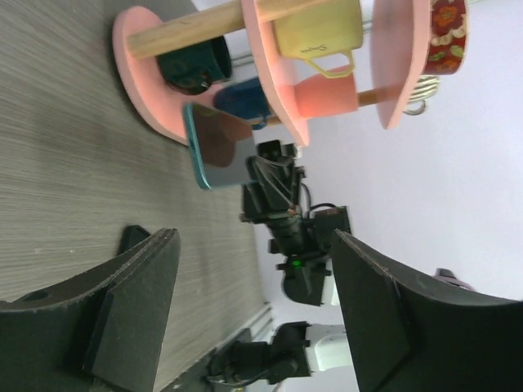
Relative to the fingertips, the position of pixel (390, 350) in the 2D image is lower.
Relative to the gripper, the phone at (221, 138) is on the left.
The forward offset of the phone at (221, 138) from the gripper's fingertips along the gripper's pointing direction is 14.1 centimetres.
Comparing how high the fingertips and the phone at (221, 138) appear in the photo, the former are lower.
